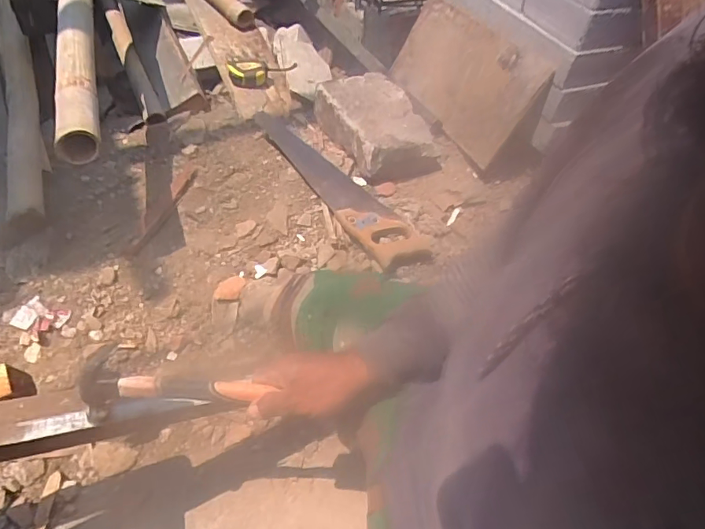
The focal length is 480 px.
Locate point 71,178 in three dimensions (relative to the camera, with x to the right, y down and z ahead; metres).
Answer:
(-0.631, -0.193, 1.078)

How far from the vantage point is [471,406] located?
1.100 ft

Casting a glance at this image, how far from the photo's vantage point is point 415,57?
55.61 inches

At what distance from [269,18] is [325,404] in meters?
1.850

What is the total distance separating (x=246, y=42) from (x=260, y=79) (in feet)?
0.687

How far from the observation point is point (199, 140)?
120.6cm

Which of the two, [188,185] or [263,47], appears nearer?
[188,185]

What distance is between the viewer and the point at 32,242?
37.72 inches

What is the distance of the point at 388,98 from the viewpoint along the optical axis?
1.187 m

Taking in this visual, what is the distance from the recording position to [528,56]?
3.515 feet

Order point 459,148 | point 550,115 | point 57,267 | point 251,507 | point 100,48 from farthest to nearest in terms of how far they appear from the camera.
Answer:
1. point 100,48
2. point 459,148
3. point 550,115
4. point 57,267
5. point 251,507

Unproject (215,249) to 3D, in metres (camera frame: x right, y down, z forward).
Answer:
(-0.277, -0.029, 0.968)

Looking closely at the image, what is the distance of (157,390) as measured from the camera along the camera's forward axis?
52.3 cm

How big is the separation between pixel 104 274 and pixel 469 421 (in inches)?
32.45

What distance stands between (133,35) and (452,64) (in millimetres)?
937

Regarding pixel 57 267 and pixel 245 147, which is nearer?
pixel 57 267

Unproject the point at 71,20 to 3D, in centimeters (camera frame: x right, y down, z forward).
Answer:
(-57.9, -50.3, 98.9)

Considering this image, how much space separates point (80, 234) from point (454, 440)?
91.6 cm

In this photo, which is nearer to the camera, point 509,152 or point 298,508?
point 298,508

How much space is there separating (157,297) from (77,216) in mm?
281

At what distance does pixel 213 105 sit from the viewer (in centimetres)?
143.2

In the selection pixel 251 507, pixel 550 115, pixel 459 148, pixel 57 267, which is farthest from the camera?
pixel 459 148

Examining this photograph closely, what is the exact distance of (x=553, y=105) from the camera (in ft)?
3.441
